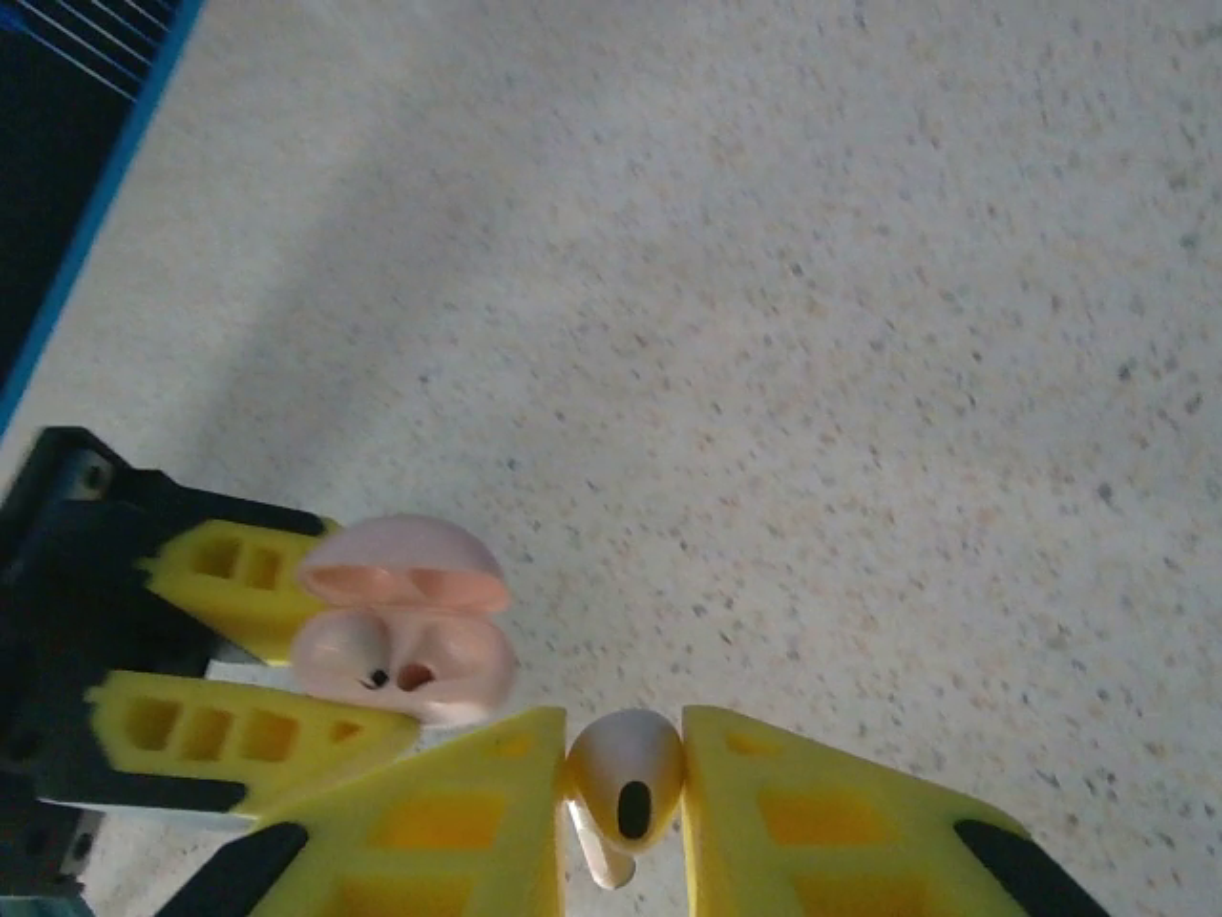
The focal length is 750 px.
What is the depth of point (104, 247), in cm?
58.7
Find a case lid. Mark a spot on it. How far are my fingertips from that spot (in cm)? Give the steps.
Where the fingertips would meet: pixel (624, 744), depth ≈ 9.3 cm
Case lid: pixel (417, 562), depth ≈ 15.9 cm
Ahead = object depth - fingertip depth = 15.9 - 9.3 = 6.6 cm
Right of the fingertips ≈ -4.3 cm
Down from the fingertips ≈ -1.4 cm
Distance = sqrt(ahead^2 + right^2 + down^2) = sqrt(6.6^2 + (-4.3)^2 + (-1.4)^2) = 8.0 cm
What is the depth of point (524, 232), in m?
0.320
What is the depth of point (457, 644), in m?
0.165
